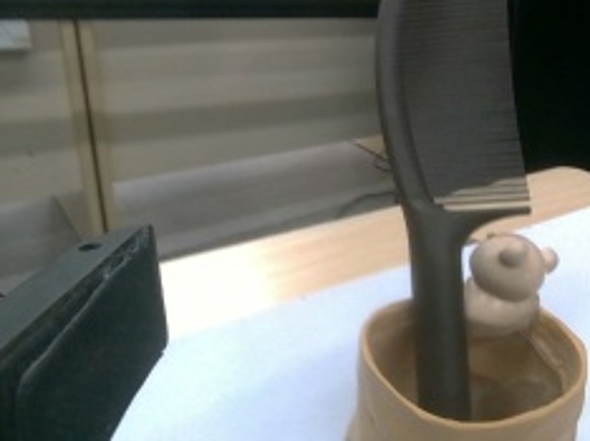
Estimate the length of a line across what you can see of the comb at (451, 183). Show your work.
Physical size ~ 4.8 cm
Endpoints: (399, 189), (525, 176)
Size in the image = sqrt((525 - 399)**2 + (189 - 176)**2) = 127 px
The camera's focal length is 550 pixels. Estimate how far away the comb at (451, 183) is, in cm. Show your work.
Depth = focal length * physical size / size in the image = 550 * 4.8 / 127 = 20.8 cm
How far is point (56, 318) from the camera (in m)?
0.066
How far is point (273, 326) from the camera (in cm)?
29.3
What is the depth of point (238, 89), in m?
1.436
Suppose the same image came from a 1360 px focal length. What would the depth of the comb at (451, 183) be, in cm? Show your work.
Depth = focal length * physical size / size in the image = 1360 * 4.8 / 127 = 51.4 cm
